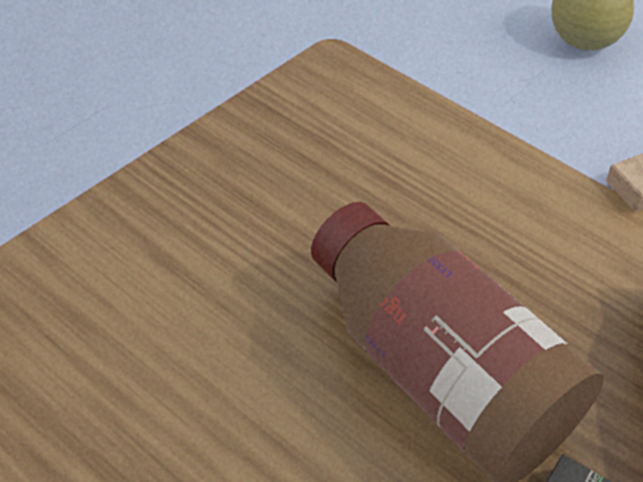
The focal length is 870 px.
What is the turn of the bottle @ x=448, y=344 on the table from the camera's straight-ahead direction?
37 degrees
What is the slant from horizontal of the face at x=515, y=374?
17 degrees
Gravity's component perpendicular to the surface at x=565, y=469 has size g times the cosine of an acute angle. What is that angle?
0 degrees
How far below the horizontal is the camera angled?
49 degrees
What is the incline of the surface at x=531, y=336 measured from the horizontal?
17 degrees
